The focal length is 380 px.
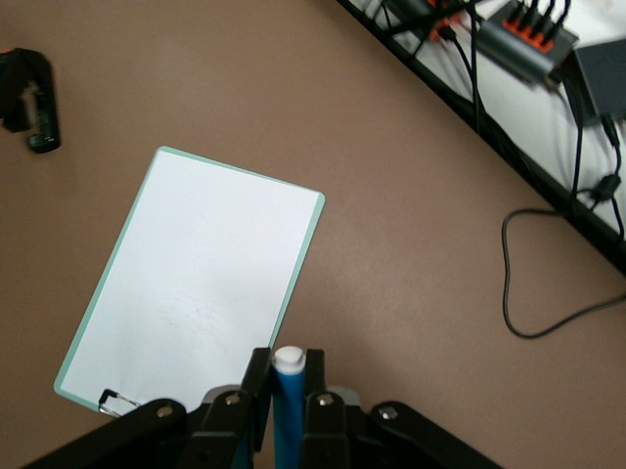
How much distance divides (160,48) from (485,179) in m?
0.447

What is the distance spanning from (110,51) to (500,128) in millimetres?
516

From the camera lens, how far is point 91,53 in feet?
1.698

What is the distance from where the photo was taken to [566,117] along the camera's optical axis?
1.388 feet

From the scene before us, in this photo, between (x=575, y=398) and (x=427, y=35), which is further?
(x=427, y=35)

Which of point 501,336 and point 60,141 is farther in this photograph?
point 60,141

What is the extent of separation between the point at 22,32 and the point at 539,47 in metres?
0.686

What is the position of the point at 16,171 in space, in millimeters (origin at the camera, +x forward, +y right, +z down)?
(492, -393, -85)

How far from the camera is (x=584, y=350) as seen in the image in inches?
14.38

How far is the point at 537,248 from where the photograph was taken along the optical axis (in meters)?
0.391

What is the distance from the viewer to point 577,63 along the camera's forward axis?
1.333 feet

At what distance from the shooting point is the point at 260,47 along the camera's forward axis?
485 millimetres

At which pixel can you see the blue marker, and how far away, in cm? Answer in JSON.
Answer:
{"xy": [289, 411], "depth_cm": 15.1}

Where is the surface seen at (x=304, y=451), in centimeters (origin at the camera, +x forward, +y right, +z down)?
(8.9, -0.3, 5.1)

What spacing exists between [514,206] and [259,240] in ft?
0.917

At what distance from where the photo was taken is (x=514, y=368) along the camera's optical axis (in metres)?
0.369

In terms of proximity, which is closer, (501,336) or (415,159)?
(501,336)

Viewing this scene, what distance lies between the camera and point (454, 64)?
454mm
